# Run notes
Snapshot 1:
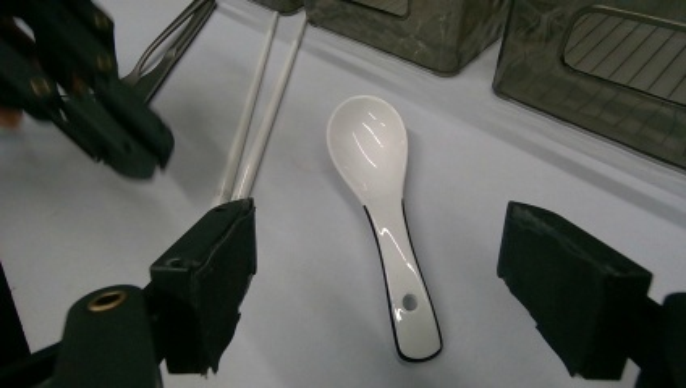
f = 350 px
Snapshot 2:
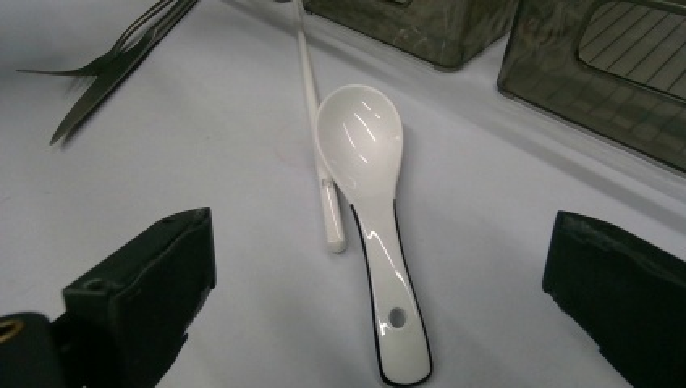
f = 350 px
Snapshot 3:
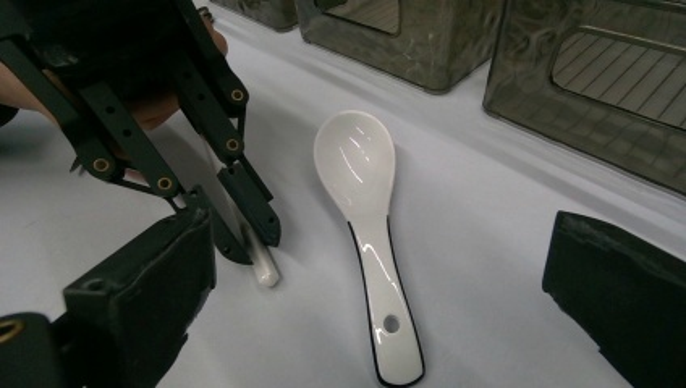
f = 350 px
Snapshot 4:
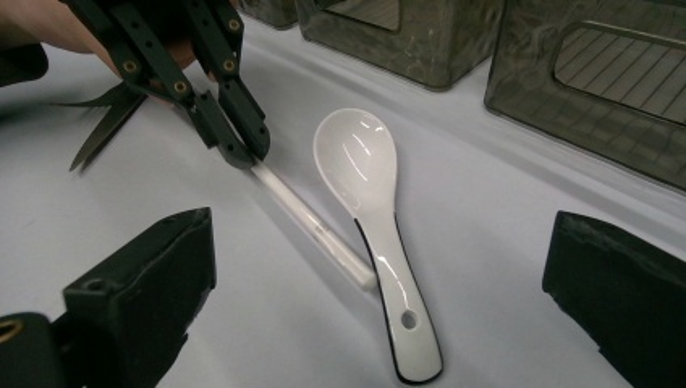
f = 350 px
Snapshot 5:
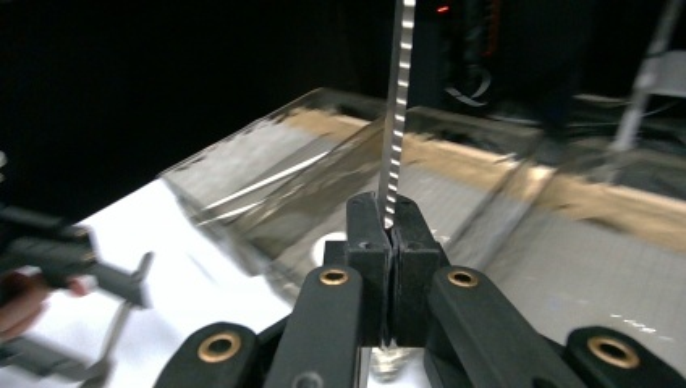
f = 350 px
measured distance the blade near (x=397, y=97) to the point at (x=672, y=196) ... 0.347 metres
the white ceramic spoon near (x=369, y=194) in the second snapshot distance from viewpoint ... 0.162 metres
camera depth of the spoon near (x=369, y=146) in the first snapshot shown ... 0.192 metres
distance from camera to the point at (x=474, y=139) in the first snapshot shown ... 0.194 metres
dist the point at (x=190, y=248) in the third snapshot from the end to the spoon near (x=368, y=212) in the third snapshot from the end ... 0.108 metres
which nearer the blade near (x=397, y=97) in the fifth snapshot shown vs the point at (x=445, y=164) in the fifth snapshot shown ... The blade near (x=397, y=97) in the fifth snapshot shown
